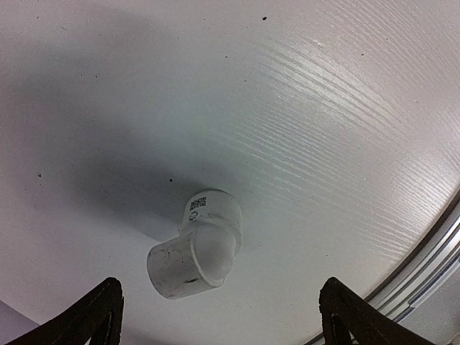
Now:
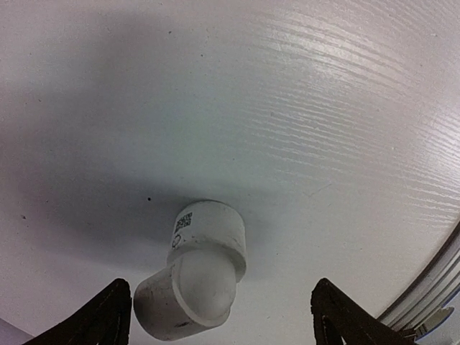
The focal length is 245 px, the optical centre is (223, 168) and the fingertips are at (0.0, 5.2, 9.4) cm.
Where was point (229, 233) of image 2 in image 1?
[235, 217]
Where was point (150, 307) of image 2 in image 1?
[165, 265]
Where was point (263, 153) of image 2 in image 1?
[269, 162]
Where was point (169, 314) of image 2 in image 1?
[181, 271]
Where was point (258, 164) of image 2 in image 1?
[264, 170]
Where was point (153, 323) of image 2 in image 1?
[163, 279]
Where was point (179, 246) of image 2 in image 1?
[196, 219]
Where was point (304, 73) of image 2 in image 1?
[313, 111]
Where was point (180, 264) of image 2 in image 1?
[195, 233]
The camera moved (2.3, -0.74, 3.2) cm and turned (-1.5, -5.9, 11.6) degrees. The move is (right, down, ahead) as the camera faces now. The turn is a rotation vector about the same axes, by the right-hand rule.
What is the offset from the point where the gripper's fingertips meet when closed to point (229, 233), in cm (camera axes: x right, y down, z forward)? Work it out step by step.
In image 1: (235, 217)
Lens distortion: small
Corrected for the turn = (235, 217) rotated by (1.5, 5.9, -11.6) degrees = (269, 205)
Disparity in x = 269 - 229 = 40 px
Pixels from centre = 269 - 223 = 46 px
Depth = (focal length · move right - pixels from centre · move ahead) / disparity = (245 · 2.3 - 46 · 3.2) / 40 = (563.5 - 147.2) / 40 = 416.3 / 40 = 10.4 cm
Right of the camera = (x - centre x) · depth / focal length = (229 - 223) · 10.4 / 245 = 0.3 cm
Down from the camera = (y - centre y) · depth / focal length = (233 - 168) · 10.4 / 245 = 2.8 cm
Offset = (right, down, depth) - fingertips = (0.3, 2.8, 10.4) - (0.0, 5.2, 9.4) = (0.3, -2.4, 1.0) cm
Between the fingers? no
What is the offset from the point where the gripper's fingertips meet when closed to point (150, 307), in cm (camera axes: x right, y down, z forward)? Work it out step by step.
In image 1: (165, 265)
Lens distortion: too large to triangulate
Depth by eye ≈ 8.5 cm
Right of the camera ≈ -2.9 cm
Down from the camera ≈ 5.6 cm
Offset = (right, down, depth) - fingertips = (-2.9, 5.6, 8.5) - (0.0, 5.2, 9.4) = (-2.9, 0.4, -0.9) cm
Between the fingers? maybe
